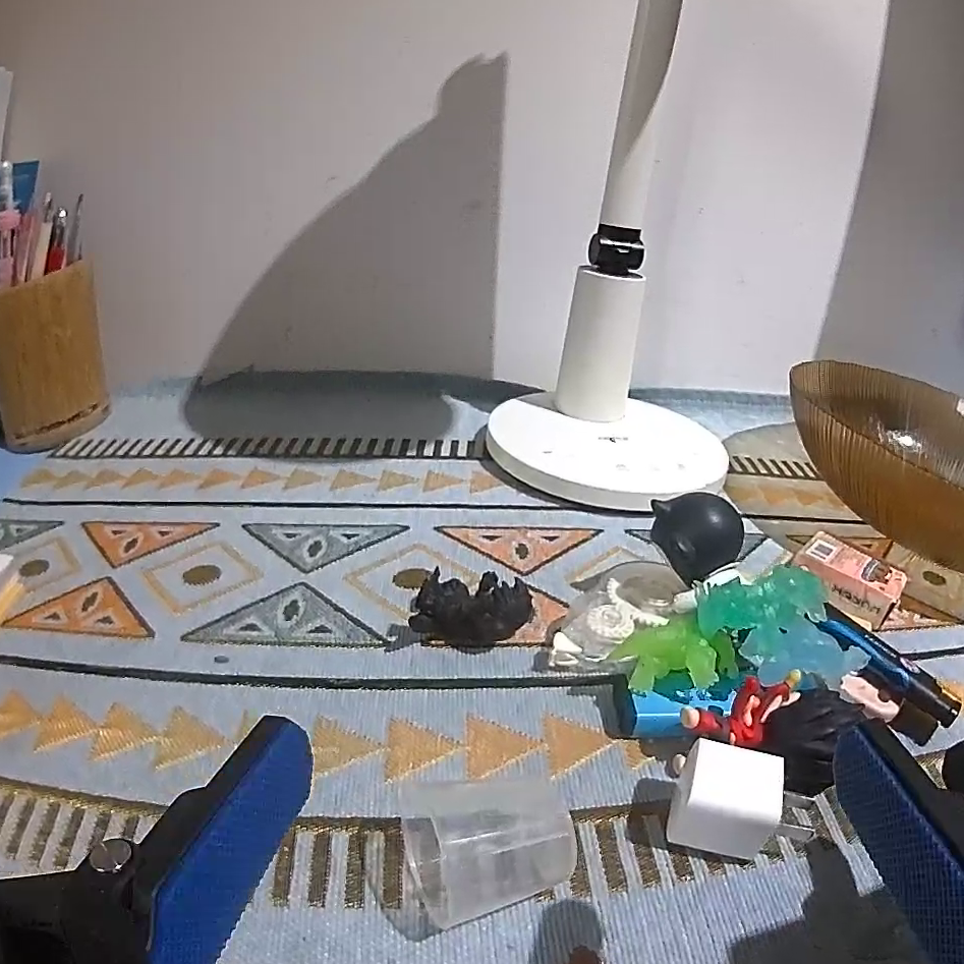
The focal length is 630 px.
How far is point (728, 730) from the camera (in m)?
0.194
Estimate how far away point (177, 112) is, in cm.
30.7
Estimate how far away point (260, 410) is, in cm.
40.1
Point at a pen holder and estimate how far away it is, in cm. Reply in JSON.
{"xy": [46, 364], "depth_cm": 29.9}
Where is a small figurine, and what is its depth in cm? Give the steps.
Pixel: (448, 613)
Edges: (412, 606), (532, 612)
Size in the image = √((532 - 412)² + (612 - 606)²) = 120 px
Actual size ≈ 4.6 cm
Distance = focal length · actual size / size in the image = 630 · 4.6 / 120 = 24.1 cm
